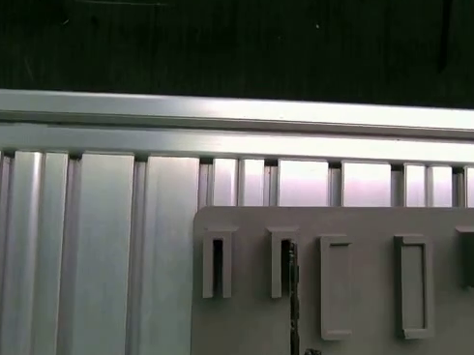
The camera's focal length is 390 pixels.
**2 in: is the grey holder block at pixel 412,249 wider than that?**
no

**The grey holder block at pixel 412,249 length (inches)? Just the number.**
2.3

